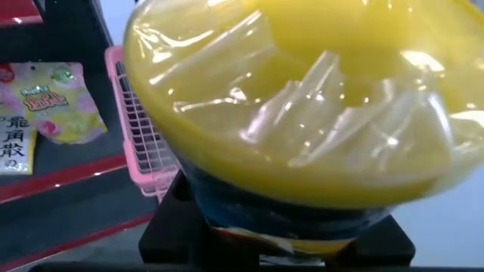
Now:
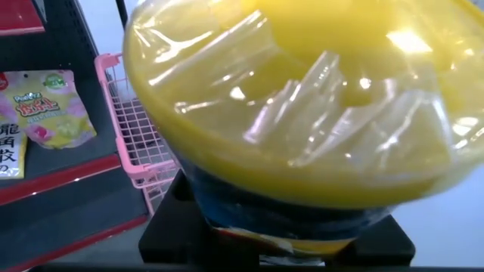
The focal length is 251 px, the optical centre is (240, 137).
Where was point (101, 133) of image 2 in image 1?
[112, 129]
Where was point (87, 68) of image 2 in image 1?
[98, 60]
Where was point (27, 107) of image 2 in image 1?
[35, 101]
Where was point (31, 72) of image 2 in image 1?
[38, 64]
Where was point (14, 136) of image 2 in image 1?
[24, 129]
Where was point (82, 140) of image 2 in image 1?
[93, 136]
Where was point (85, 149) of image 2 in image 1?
[95, 146]
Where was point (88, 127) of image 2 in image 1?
[98, 123]
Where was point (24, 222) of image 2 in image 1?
[38, 212]
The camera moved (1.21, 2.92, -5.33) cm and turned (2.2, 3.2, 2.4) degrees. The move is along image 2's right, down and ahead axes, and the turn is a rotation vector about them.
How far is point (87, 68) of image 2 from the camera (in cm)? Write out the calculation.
Match in image 1: (98, 60)
Lens distortion: small
Corrected for the turn = (98, 60) rotated by (-2.2, -3.2, -2.4) degrees = (78, 74)
Parallax in x = 78 − 87 = -9 px, too small to triangulate
Depth by eye ≈ 72.4 cm
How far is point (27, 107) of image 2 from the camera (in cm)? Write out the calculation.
Match in image 1: (35, 101)
Lens distortion: small
Corrected for the turn = (35, 101) rotated by (-2.2, -3.2, -2.4) degrees = (10, 119)
Parallax in x = 10 − 27 = -17 px
Pixels from centre = 10 − 240 = -230 px
Depth = (focal length × move right − pixels from centre × move ahead) ÷ parallax = (251 × 1.21 − (-230) × (-5.33)) ÷ (-17) = (303.71 − 1225.9) ÷ (-17) = -922.19 ÷ (-17) = 54.2 cm
